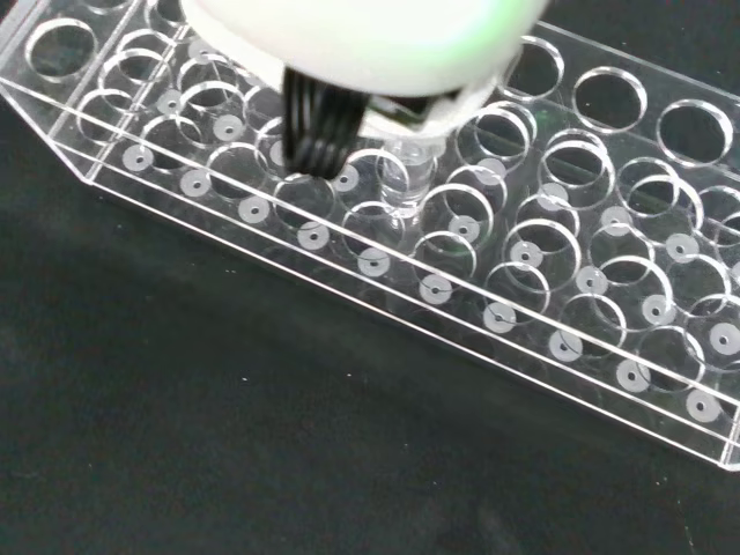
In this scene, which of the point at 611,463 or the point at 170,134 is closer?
the point at 611,463

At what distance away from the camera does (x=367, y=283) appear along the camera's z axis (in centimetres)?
24.9

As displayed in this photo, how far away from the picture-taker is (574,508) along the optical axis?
0.229 meters

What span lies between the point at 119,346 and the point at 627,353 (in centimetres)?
17.3

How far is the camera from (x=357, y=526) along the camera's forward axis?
227mm

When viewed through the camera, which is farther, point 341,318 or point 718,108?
point 341,318

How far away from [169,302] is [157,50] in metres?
0.090

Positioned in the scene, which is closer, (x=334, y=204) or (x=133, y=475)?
(x=133, y=475)

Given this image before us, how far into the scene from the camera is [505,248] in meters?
0.250

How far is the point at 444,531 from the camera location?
0.743ft

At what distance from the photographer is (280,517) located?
8.95 inches

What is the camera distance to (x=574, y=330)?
24.3 cm

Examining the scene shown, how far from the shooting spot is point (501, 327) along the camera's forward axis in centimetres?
24.5

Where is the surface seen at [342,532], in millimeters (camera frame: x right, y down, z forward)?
(-10, 81, 226)

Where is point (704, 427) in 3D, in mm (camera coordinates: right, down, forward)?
(109, 49, 235)

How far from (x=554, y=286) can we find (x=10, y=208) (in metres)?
0.197

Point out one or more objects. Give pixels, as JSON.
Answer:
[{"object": "clear test tube", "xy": [401, 176]}, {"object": "blurred white palm", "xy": [360, 39]}]

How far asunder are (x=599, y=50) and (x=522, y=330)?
0.309ft
